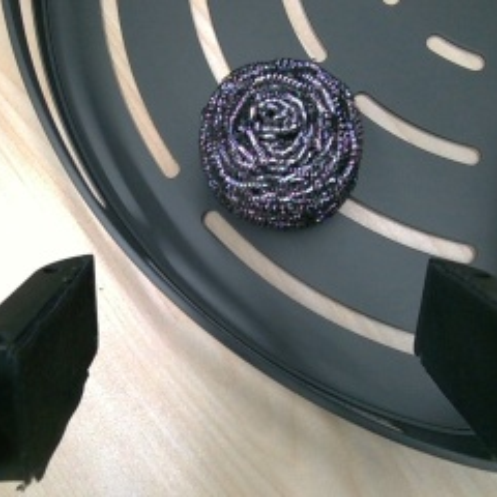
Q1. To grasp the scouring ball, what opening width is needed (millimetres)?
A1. about 54mm

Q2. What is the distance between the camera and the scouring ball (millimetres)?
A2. about 150mm

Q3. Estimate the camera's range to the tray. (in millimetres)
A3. about 187mm

